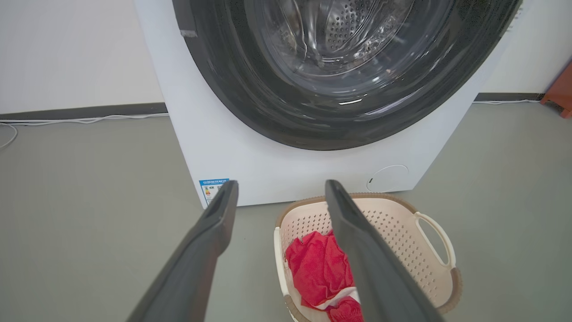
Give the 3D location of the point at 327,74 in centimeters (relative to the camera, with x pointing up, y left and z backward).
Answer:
(14.0, -7.5, -38.1)

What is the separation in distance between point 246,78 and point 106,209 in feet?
1.851

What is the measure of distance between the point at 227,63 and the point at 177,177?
1.599 feet

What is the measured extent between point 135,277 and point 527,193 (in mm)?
1144

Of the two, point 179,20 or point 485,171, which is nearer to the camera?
point 179,20

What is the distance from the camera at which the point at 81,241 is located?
510 millimetres

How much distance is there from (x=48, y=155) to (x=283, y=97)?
907 mm

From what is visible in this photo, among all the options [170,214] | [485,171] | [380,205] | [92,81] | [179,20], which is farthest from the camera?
[92,81]

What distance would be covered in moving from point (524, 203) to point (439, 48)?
66.5 cm

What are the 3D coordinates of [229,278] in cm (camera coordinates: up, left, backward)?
(-26.8, 11.9, -46.5)

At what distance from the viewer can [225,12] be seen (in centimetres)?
27.0

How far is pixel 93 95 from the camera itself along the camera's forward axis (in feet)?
3.140

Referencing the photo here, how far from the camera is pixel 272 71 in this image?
1.131 ft

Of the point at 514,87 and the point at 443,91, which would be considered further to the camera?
the point at 514,87

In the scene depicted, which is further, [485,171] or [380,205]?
[485,171]

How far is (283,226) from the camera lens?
0.427 metres

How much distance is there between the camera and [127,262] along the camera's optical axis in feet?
1.578

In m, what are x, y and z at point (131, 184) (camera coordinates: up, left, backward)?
(-0.091, 0.460, -0.644)

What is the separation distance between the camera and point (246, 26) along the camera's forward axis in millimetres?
295

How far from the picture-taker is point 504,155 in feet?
2.620

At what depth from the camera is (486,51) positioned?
0.336m

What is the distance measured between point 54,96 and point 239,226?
3.591 ft

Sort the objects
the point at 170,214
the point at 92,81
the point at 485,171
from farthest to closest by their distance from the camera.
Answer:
the point at 92,81
the point at 485,171
the point at 170,214
